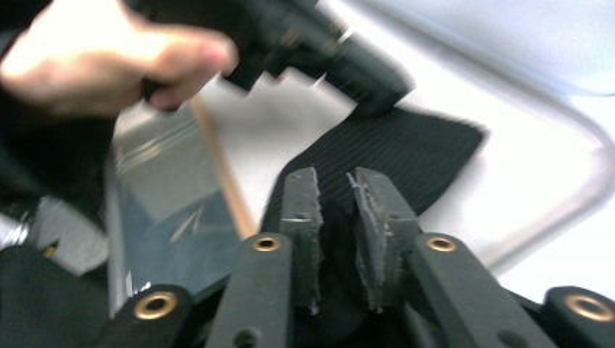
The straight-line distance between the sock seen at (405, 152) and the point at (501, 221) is 5.1cm.
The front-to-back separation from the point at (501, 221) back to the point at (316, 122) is 6.5cm.
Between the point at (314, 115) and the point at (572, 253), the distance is 14.3cm.
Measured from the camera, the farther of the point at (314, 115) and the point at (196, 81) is the point at (314, 115).
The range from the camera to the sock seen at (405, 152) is 15.6cm.
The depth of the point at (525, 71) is 17.4cm.
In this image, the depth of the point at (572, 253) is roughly 11.7cm.
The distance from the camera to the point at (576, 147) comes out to 14.1cm.
